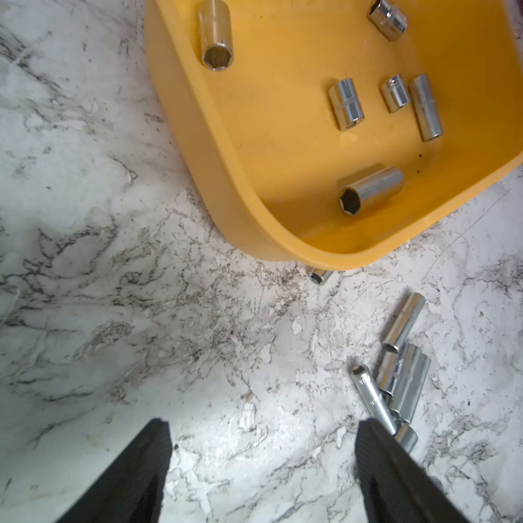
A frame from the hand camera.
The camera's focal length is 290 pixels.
Which direction, right or left, gets the shallow yellow-orange plastic storage box seen at (270, 157) over to the slim socket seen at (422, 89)?
=> right
Assess: does a 30cm forward motion of the gripper take the fingertips past the slim socket? (yes/no)
=> yes
